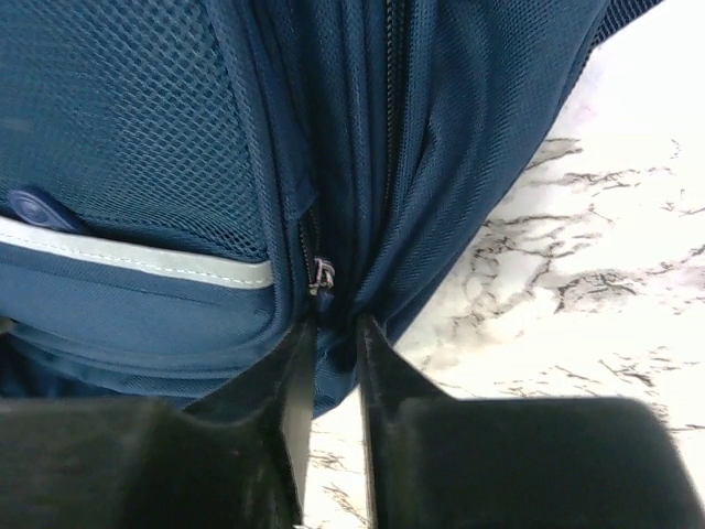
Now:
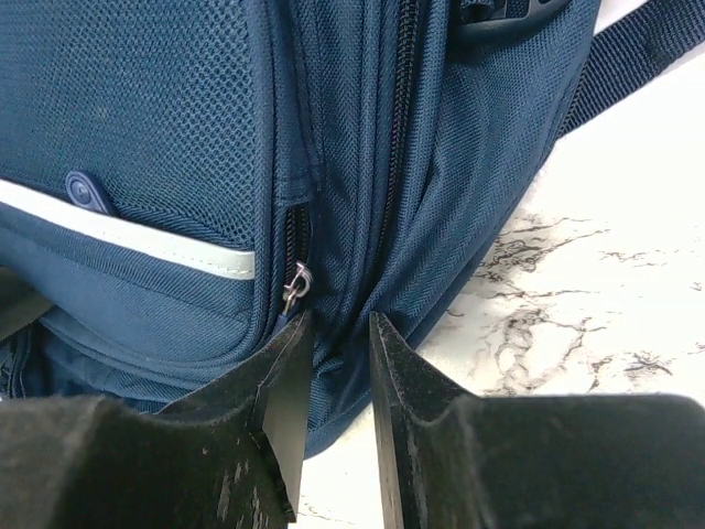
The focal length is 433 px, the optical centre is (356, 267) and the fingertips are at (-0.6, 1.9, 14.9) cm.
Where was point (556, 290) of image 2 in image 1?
[523, 217]
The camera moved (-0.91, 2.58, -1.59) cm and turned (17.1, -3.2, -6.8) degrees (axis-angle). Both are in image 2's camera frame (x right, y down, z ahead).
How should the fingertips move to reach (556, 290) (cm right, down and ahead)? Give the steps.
Match in image 1: (523, 217)
Lens distortion: small
Without the rotation = (523, 217) rotated by (-17.1, 3.2, 6.8) degrees = (552, 370)
Disparity in y = 370 - 290 = 80 px
Pixels from centre = 370 - 267 = 103 px
Depth = (focal length * move down - pixels from centre * move ahead) / disparity = (433 * 2.58 - 103 * (-1.59)) / 80 = (1117.14 - (-163.77)) / 80 = 1280.91 / 80 = 16.0 cm
Right of the camera = (x - centre x) * depth / focal length = (556 - 356) * 16.0 / 433 = 7.4 cm
Down from the camera = (y - centre y) * depth / focal length = (290 - 267) * 16.0 / 433 = 0.8 cm
Offset = (right, down, depth) - fingertips = (7.4, 0.8, 16.0) - (-0.6, 1.9, 14.9) = (8.0, -1.1, 1.1) cm
Would closing now pinch that exact spot? no
